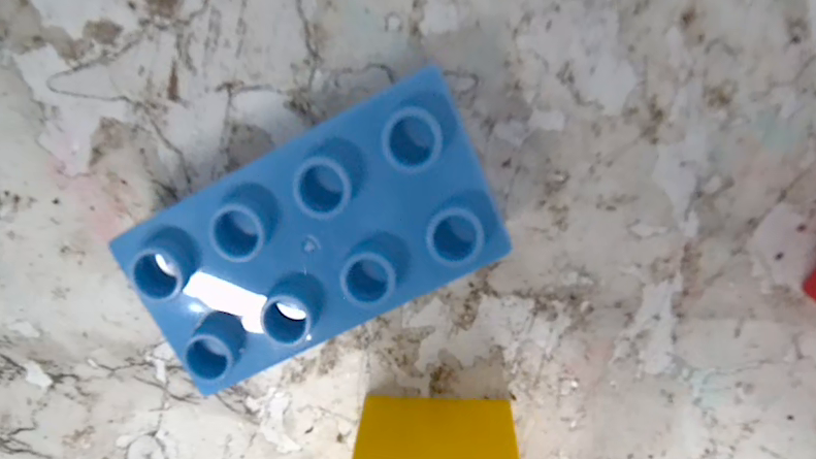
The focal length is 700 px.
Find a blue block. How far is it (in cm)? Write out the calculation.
Position in the image: (360, 218)
Opposite edges: (159, 324), (475, 157)
Size in pixels = sqrt((475 - 159)**2 + (324 - 157)**2) = 357 px
Physical size ~ 6.2 cm
Depth = focal length * physical size / size in pixels = 700 * 6.2 / 357 = 12.2 cm
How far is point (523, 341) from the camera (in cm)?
14.6
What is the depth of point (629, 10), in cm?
12.1
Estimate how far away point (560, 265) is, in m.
0.139
